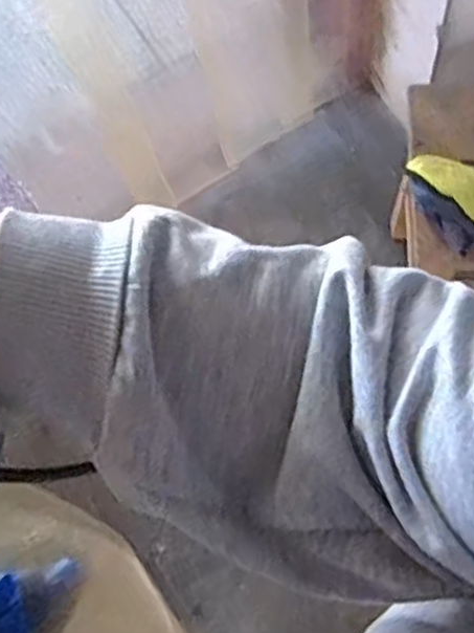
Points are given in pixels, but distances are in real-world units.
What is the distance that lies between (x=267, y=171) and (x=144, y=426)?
45.86 inches

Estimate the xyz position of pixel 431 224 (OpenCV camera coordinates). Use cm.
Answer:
(24.5, -11.5, 93.3)

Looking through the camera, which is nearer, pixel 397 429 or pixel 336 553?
pixel 397 429

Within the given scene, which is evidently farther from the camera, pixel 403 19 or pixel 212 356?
pixel 403 19

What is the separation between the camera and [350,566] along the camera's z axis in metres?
0.269

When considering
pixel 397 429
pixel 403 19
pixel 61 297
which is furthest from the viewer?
pixel 403 19

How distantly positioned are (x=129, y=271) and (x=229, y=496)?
8.8 cm

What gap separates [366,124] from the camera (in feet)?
4.796

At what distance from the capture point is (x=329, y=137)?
143.1 cm

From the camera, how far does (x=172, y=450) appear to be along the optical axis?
0.256 meters

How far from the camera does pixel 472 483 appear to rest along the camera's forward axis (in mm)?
210

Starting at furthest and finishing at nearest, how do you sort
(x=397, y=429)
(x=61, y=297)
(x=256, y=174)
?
(x=256, y=174)
(x=61, y=297)
(x=397, y=429)

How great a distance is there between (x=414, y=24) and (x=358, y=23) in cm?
17.0

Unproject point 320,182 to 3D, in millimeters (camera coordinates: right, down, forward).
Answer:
(159, -253, 1413)

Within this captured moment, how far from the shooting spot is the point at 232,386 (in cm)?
26.3

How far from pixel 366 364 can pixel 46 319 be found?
4.15 inches

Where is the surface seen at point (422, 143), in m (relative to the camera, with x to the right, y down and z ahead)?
(0.248, -0.232, 0.986)

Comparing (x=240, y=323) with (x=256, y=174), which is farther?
(x=256, y=174)

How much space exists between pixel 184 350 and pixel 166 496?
0.157 feet

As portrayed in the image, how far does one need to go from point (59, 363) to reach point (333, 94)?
1.282 metres

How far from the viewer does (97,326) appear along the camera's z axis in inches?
10.06

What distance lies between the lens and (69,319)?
0.254 metres

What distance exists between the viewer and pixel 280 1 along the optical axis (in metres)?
1.117
